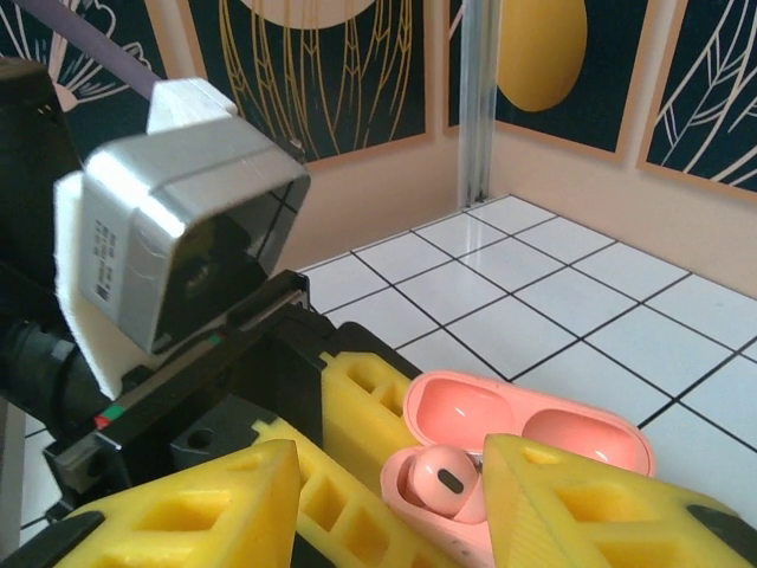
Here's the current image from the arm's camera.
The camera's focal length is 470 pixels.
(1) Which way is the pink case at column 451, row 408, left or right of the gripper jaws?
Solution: right
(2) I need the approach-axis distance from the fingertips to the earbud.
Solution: around 0.8 cm
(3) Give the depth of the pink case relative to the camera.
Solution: around 12.4 cm
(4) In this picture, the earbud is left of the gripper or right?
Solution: right
